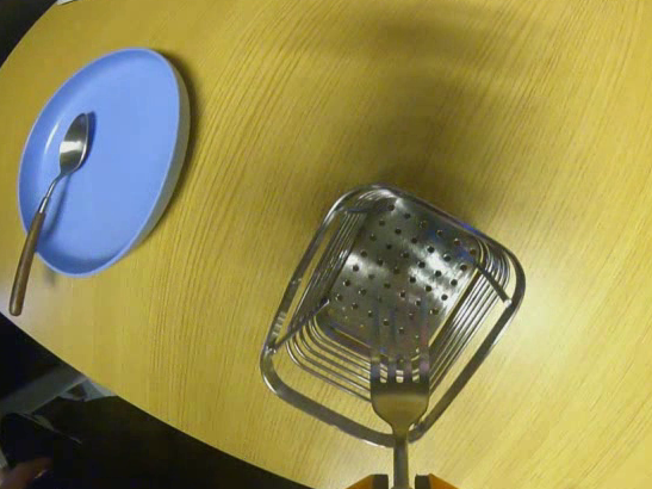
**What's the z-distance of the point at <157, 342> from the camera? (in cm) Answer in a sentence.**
The camera sees the point at <157, 342> at a depth of 29.5 cm.

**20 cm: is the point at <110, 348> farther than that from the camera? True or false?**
true

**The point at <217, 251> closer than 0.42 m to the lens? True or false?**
true

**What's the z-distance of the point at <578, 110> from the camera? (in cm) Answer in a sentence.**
The camera is separated from the point at <578, 110> by 19.5 cm.

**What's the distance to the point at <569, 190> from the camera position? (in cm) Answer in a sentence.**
The point at <569, 190> has a depth from the camera of 20.0 cm.

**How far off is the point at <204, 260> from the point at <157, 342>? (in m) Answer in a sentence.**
A straight line from the point at <157, 342> to the point at <204, 260> would be 0.095 m long.

